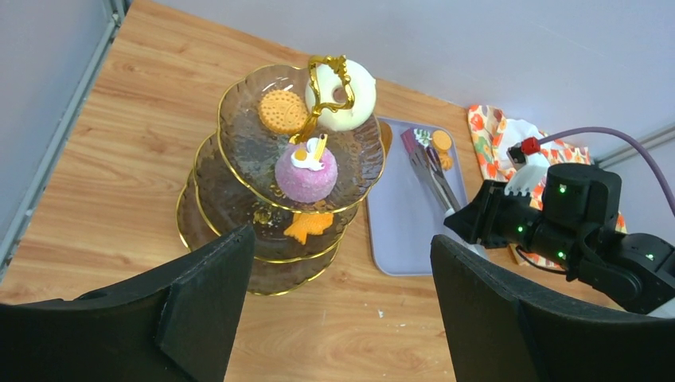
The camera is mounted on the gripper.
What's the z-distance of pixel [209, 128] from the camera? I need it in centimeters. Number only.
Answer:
54.5
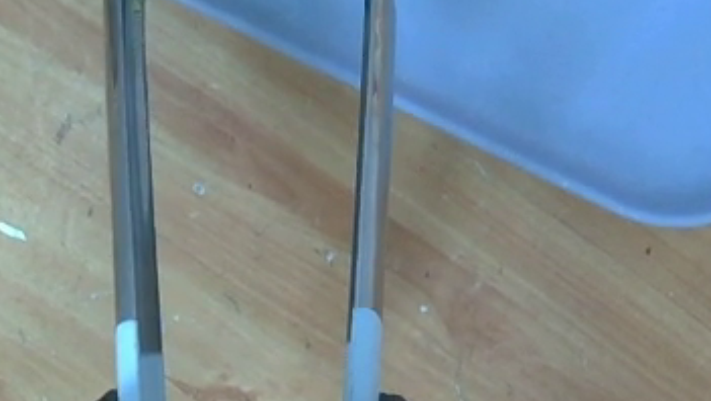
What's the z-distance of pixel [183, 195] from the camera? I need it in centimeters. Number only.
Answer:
23.4
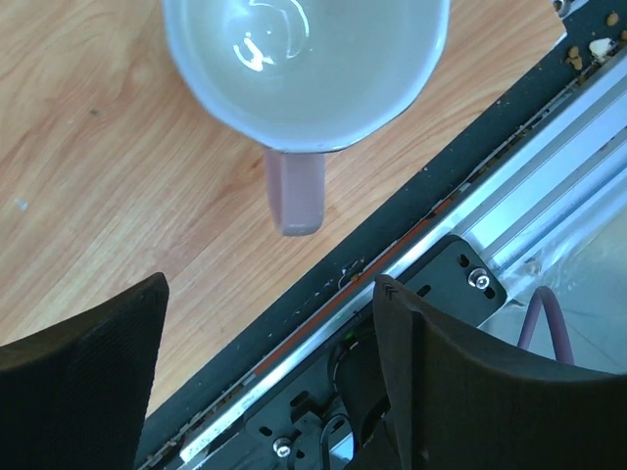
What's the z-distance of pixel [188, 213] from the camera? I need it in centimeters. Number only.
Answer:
23.9
